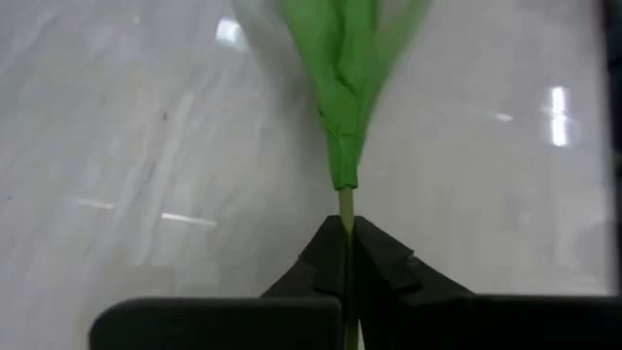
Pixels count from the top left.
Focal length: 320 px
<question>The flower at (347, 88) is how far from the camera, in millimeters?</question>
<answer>111 millimeters.</answer>
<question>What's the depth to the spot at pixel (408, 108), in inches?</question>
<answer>Close to 5.7 inches.</answer>
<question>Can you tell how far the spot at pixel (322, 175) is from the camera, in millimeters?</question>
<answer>130 millimeters or so.</answer>
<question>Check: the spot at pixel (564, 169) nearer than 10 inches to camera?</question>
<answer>Yes</answer>
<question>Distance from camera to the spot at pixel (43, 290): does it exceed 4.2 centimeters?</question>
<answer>Yes</answer>
